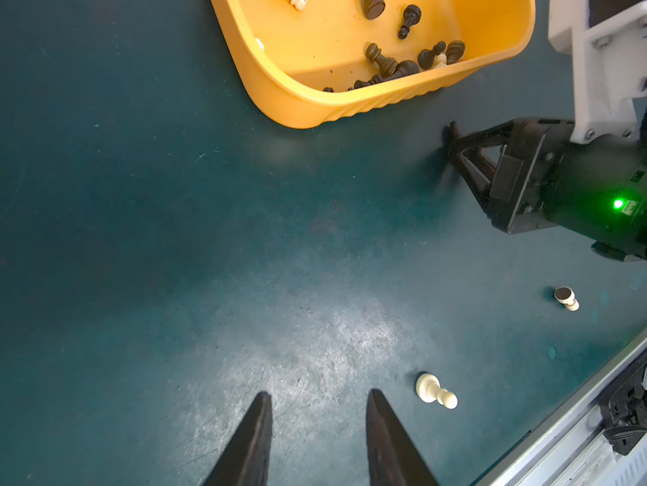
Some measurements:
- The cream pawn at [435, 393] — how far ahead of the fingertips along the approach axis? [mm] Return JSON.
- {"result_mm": 96}
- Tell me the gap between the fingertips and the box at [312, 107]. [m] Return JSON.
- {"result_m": 0.148}
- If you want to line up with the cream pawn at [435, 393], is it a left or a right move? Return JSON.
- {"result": "right"}
